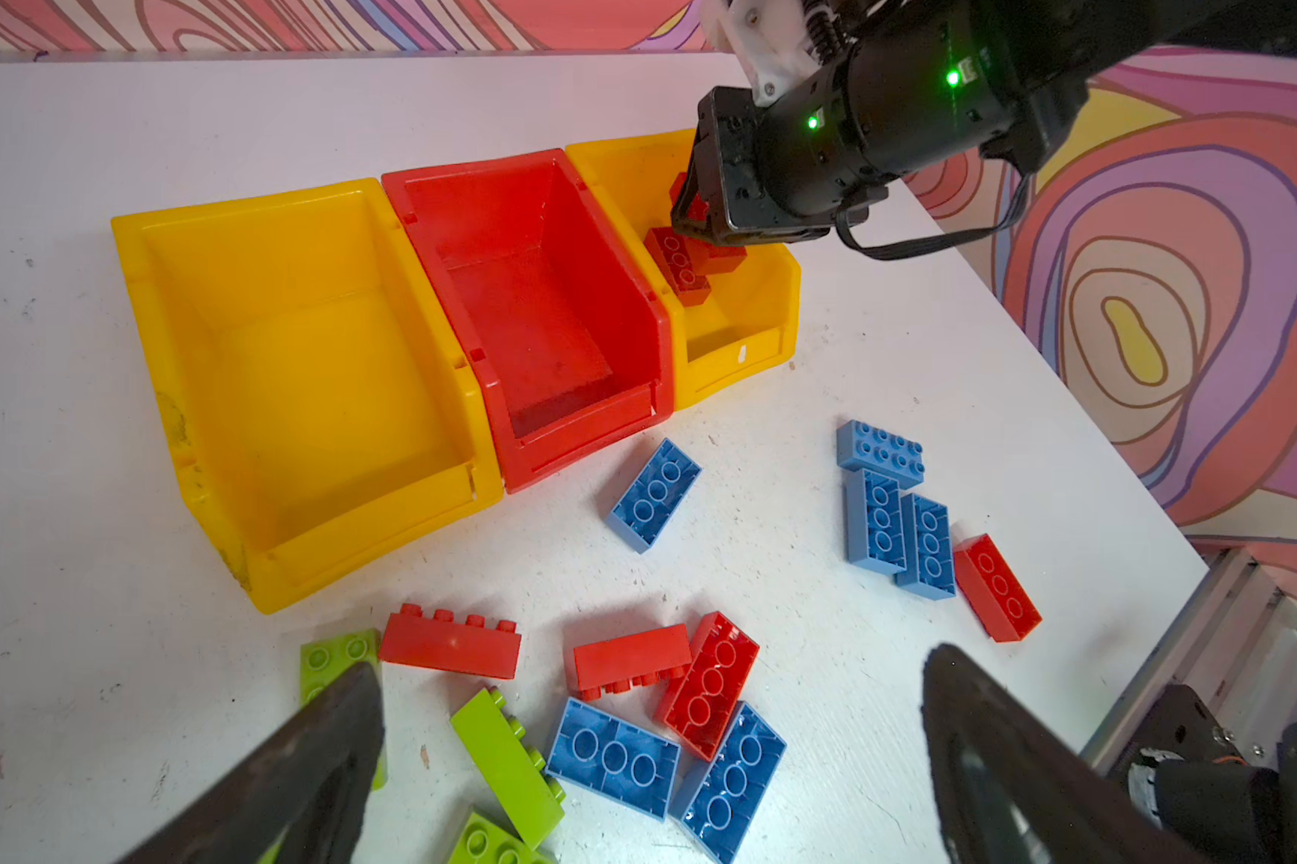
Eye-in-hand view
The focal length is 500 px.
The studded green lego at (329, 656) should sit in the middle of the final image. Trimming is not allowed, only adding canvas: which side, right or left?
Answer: left
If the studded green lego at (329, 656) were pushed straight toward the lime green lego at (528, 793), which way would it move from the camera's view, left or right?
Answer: right
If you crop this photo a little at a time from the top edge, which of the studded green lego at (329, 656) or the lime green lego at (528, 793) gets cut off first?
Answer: the studded green lego
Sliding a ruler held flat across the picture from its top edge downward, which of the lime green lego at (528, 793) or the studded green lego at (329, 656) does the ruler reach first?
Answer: the studded green lego
